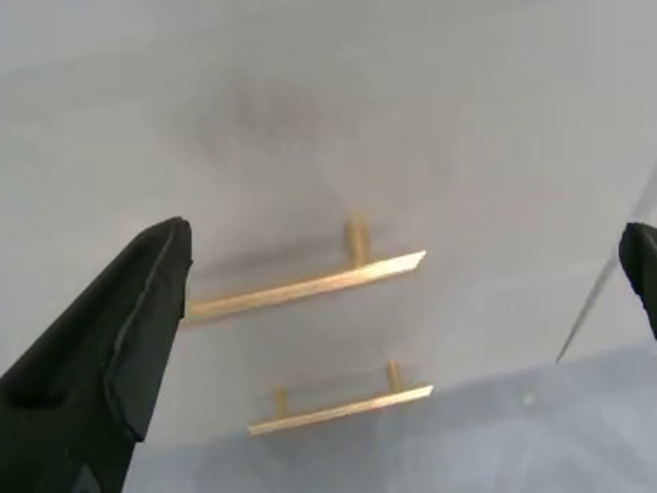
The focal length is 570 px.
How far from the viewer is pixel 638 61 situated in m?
0.211

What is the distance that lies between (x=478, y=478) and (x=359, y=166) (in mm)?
505

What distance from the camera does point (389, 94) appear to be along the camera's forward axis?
0.205 m

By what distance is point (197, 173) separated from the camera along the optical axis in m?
0.221

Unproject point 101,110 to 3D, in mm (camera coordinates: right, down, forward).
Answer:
(-73, -44, 189)

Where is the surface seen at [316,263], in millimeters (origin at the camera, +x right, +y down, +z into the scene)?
(-6, 9, 286)

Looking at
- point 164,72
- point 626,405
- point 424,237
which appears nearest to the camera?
point 164,72

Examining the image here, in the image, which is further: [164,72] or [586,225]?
[586,225]

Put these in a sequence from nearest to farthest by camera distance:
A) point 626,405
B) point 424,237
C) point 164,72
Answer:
point 164,72 → point 424,237 → point 626,405

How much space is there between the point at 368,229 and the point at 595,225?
133mm

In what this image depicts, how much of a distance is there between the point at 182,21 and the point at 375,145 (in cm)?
8.6

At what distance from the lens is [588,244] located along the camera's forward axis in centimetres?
32.2

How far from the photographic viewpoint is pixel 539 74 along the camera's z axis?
0.682 ft

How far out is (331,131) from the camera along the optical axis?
0.214 meters

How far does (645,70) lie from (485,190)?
3.20 inches

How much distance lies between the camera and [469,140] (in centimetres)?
23.0

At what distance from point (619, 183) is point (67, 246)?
25.7 cm

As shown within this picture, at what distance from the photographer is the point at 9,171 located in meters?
0.203

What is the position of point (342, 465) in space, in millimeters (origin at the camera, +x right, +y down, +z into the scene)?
(17, 257, 662)

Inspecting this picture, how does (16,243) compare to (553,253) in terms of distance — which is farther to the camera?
(553,253)

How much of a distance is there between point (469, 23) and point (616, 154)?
115 millimetres

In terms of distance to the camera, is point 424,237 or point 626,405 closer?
point 424,237

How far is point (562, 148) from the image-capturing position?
0.803 ft
